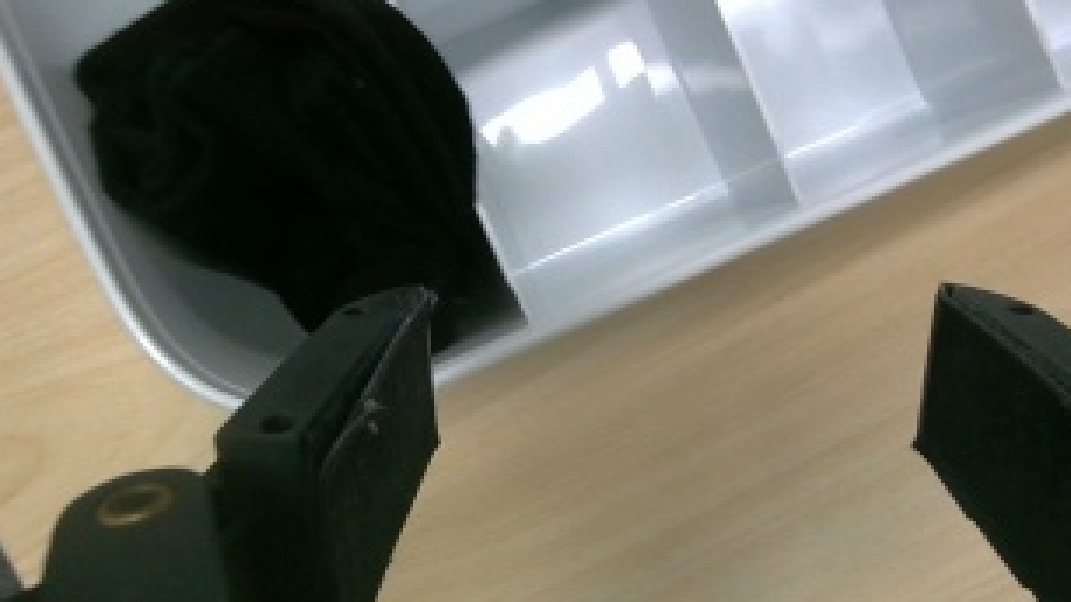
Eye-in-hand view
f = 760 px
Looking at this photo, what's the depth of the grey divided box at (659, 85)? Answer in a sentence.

From the viewpoint of this photo, the grey divided box at (659, 85) is 8.2 inches away.

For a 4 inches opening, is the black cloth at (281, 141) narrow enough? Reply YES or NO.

YES

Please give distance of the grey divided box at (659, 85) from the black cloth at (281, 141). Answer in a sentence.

The direct distance between the grey divided box at (659, 85) and the black cloth at (281, 141) works out to 4.2 inches.

